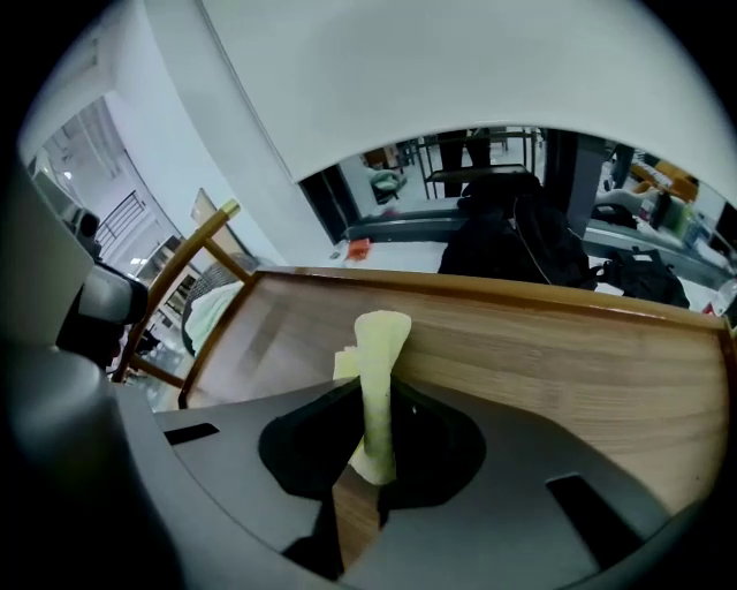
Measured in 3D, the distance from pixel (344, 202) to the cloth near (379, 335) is 35.6in.
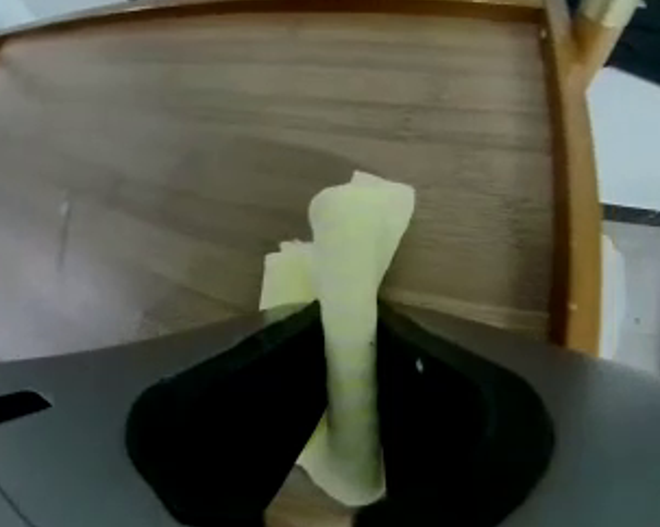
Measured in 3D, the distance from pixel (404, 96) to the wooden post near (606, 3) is 4.1in.
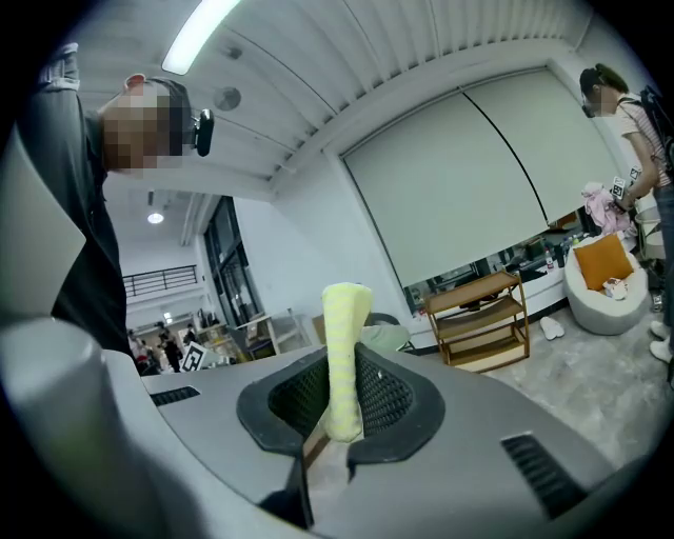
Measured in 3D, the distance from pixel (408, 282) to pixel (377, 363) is 67.1in.
